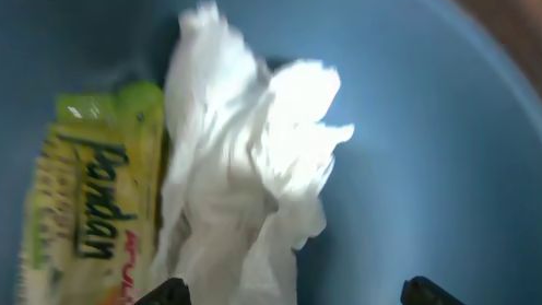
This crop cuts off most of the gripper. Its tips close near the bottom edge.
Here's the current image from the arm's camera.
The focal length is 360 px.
Question: Where does the green-and-yellow snack wrapper at (85, 236) sit, left or right, with respect to the gripper?
Answer: left

Question: How much should the claw move across and up or down to aim at the round dark-blue plate at (467, 161)? Answer in centimeters. A rough figure will do.
Answer: 5 centimeters right / 3 centimeters up

Question: In gripper coordinates, how is the crumpled white paper napkin at (248, 182) offset from the fingertips? Answer in centimeters. A rough figure will do.
Answer: 1 centimeter left / 2 centimeters up / 3 centimeters forward

